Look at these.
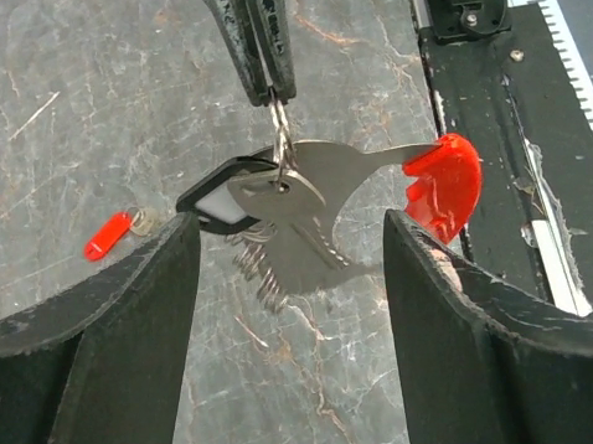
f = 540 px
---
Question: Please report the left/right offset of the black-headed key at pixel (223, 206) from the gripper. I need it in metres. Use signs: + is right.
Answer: -0.019

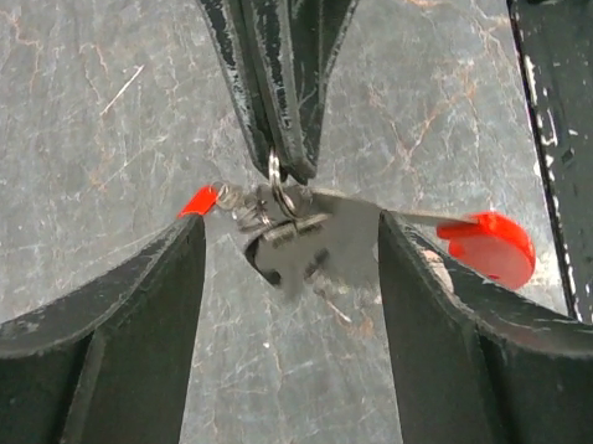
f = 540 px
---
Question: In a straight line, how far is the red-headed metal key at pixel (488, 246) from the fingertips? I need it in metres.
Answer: 0.061

